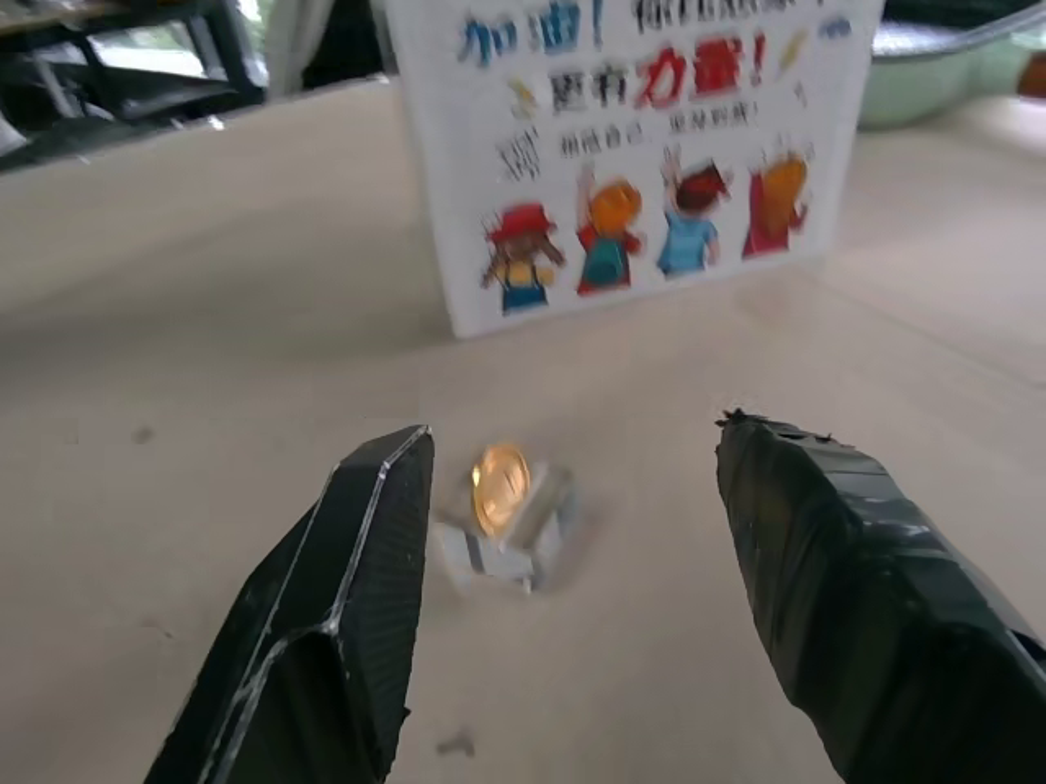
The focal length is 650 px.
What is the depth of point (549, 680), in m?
0.149
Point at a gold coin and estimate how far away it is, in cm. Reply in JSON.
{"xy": [499, 474], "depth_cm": 17.2}
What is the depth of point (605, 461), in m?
0.198
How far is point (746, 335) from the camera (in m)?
0.238
